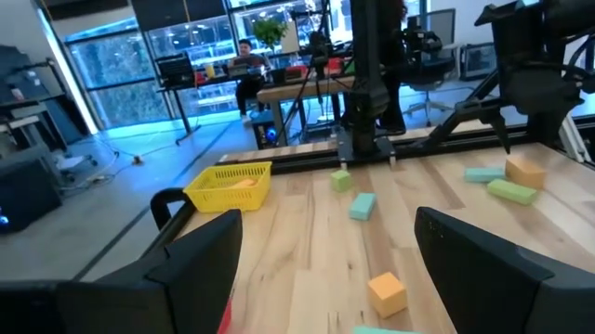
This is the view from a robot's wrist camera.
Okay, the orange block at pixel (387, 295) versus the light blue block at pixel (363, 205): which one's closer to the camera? orange block
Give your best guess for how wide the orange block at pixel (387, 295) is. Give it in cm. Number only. 4.2
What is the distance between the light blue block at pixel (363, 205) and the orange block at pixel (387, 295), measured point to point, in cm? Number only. 20.5
